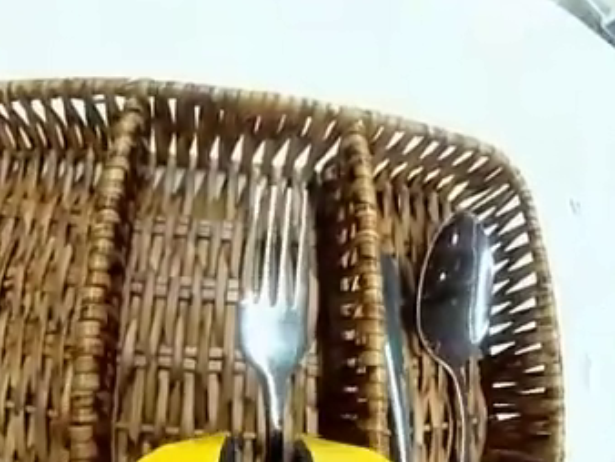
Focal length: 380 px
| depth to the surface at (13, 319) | 0.114 meters |
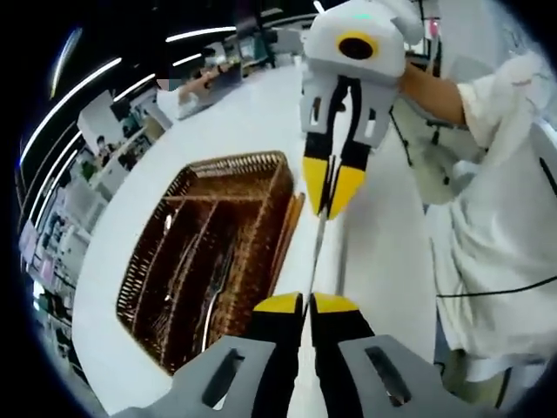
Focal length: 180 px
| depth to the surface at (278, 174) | 0.250 meters |
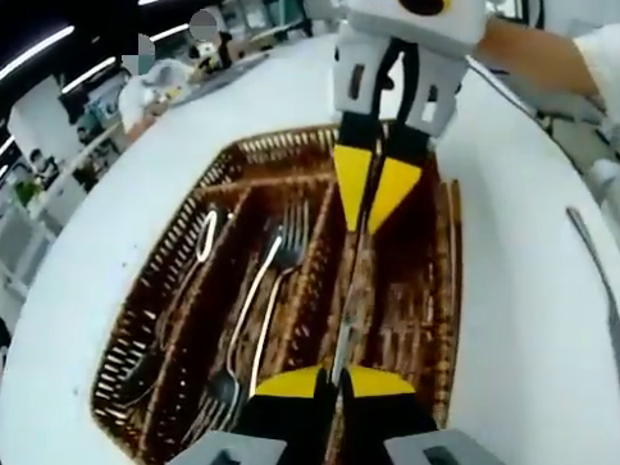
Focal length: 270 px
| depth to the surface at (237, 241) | 0.235 meters |
